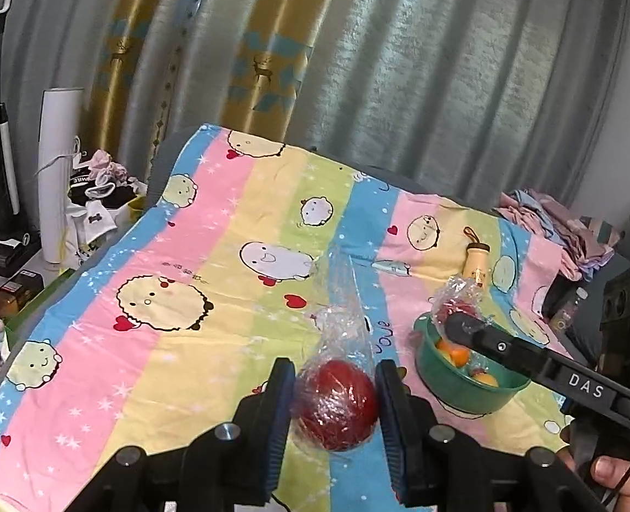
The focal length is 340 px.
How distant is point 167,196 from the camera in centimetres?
74.5

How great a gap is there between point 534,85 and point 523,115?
0.159 meters

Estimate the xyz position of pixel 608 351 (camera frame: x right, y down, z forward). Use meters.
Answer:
(0.206, 0.063, 0.161)

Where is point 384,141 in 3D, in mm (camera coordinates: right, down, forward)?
(251, -431, 1182)

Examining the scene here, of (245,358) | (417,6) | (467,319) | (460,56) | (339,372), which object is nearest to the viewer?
(339,372)

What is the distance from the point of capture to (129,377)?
0.342 m

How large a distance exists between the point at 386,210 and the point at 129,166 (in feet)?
2.917

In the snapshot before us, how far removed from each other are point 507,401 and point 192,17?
53.47 inches

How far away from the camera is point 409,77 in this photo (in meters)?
1.078

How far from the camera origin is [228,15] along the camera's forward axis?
92.8 centimetres

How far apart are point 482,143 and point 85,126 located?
1.602 meters

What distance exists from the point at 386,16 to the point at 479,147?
66.1 cm

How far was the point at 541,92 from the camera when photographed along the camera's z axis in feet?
3.597

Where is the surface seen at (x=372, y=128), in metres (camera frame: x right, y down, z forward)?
(0.204, -0.476, 1.169)

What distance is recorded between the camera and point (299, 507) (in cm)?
25.7

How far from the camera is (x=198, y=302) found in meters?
0.510

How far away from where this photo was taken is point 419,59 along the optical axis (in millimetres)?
1045

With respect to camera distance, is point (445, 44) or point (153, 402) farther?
point (445, 44)

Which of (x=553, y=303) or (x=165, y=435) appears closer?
(x=165, y=435)

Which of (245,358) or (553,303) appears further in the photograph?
(553,303)

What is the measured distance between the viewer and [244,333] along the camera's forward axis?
18.84 inches

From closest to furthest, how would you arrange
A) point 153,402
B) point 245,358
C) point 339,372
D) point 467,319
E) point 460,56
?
point 339,372, point 467,319, point 153,402, point 245,358, point 460,56

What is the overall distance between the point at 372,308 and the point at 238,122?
830 millimetres
